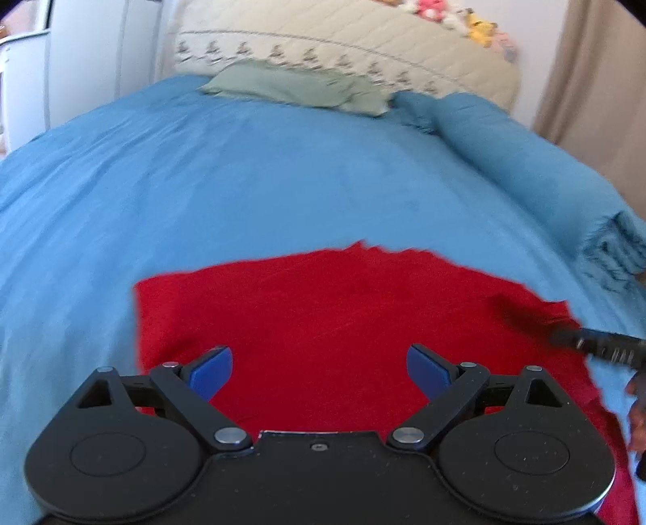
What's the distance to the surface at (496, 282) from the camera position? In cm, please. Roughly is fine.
32 centimetres from the camera.
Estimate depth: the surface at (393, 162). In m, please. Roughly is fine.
Roughly 0.57 metres from the viewpoint.
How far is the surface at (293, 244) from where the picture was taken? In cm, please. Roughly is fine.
29 centimetres or so.
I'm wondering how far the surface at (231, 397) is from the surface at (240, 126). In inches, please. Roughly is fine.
Estimated: 23 inches.
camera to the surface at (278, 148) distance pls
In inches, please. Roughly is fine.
Maybe 19 inches.
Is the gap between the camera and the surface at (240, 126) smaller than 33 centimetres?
no
